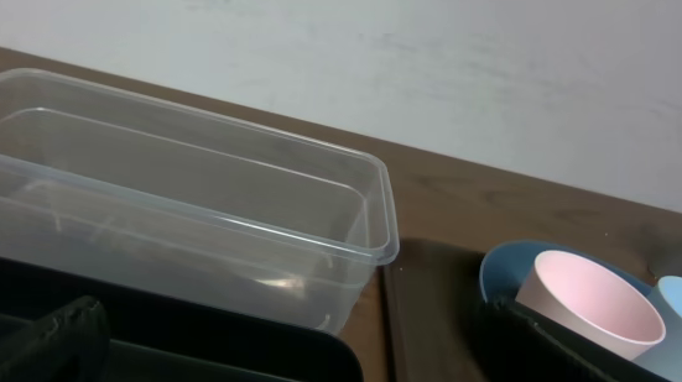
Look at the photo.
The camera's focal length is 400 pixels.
### left/right distance from the fingertips to the black tray at column 203, row 326
I need it in m.
0.053 m to the left

### How far does the arm still need to advance before the fingertips are even with the black tray at column 203, row 326 (m)?
0.108 m

### Please report the up or down distance, in the wrist camera image, between the gripper's pointing line and the black tray at column 203, row 326. I need it in m.
0.117 m down

### If the gripper moves 0.3 m in the direction it points, is it still short of the pink cup at column 586, row 301, or not?
no

### Is the pink cup at column 586, row 301 to the gripper's left or to its right?
right

